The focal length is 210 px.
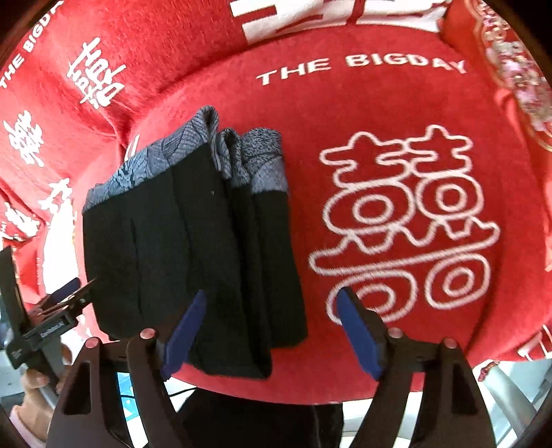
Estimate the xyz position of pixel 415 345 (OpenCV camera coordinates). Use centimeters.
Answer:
(5.5, 4.5, 6.0)

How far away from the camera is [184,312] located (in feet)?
0.288

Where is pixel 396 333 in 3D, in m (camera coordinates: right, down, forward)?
(0.049, 0.042, 0.067)

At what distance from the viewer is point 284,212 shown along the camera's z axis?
0.140m

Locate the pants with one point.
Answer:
(193, 248)

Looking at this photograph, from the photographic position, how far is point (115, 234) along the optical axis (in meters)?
0.165

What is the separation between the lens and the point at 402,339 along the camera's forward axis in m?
0.063

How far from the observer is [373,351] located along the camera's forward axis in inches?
2.46

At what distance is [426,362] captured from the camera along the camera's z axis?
0.175 feet

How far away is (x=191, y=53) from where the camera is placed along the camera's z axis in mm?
167

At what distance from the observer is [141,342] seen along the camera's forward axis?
62 millimetres
